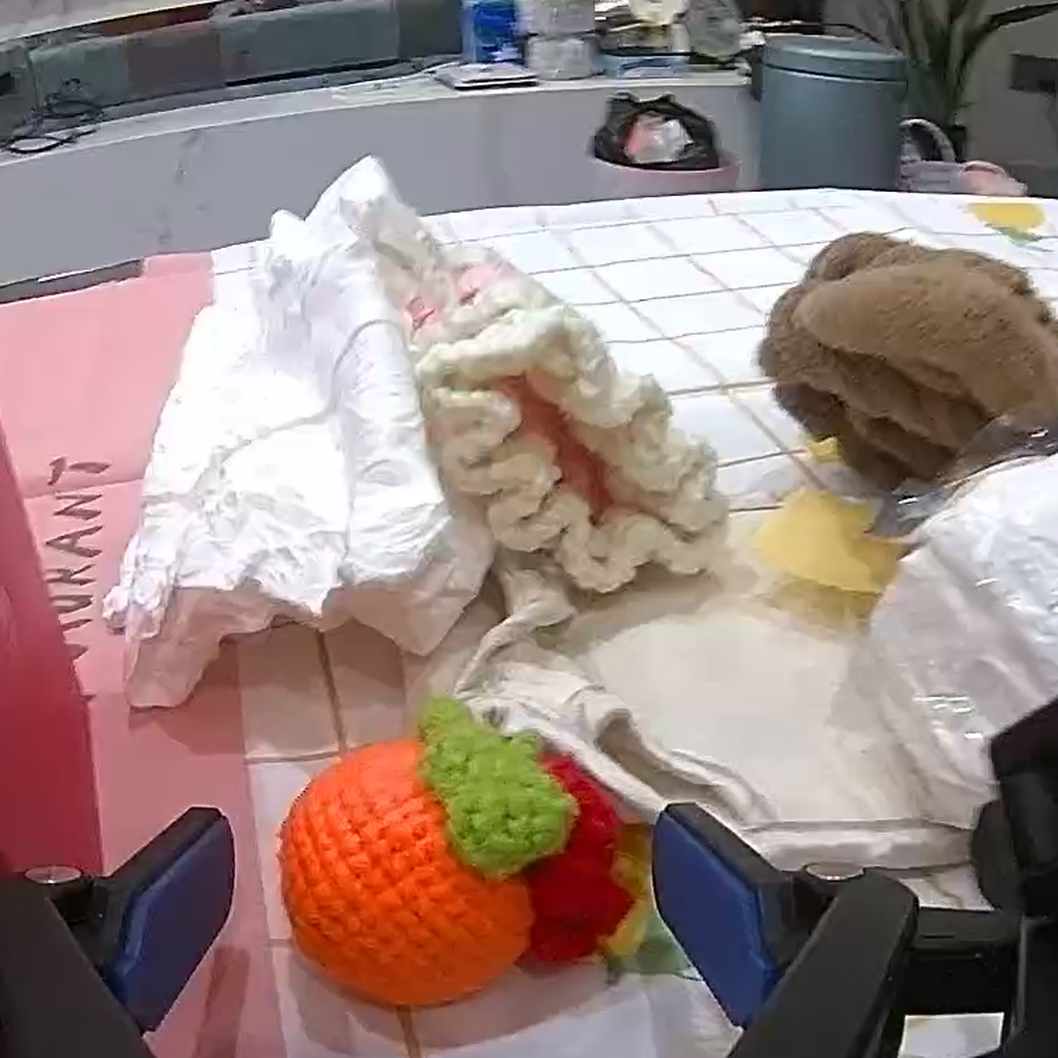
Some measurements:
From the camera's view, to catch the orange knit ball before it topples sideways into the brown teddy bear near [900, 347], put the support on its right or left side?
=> right
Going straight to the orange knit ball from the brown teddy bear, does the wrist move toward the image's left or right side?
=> left
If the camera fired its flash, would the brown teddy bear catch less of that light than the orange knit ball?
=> yes
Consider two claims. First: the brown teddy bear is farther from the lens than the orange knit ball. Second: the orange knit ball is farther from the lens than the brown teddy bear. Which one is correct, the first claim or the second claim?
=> the first claim
